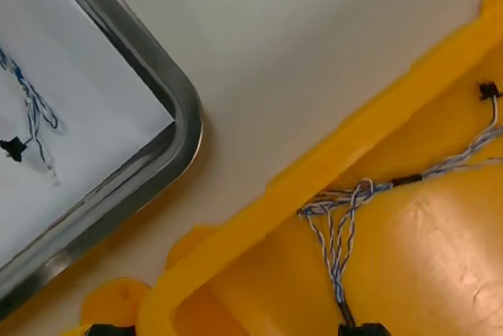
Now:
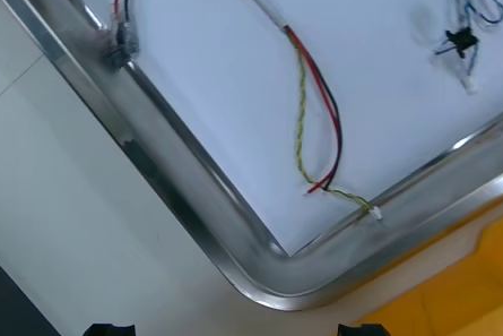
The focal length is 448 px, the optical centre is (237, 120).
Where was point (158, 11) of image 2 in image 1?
out of view
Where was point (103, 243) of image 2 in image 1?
out of view
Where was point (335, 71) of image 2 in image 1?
out of view
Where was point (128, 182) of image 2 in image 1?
out of view
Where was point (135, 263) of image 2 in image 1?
out of view
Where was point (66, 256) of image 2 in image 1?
out of view
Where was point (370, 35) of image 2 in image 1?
out of view
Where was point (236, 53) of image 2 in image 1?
out of view
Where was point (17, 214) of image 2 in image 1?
out of view
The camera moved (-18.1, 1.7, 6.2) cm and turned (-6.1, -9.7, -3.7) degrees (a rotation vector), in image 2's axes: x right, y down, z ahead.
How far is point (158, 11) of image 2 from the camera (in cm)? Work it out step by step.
Match in image 1: out of view, so can't triangulate
Depth ≈ 23.3 cm
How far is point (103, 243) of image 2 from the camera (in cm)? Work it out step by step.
Match in image 1: out of view, so can't triangulate
Depth ≈ 26.9 cm
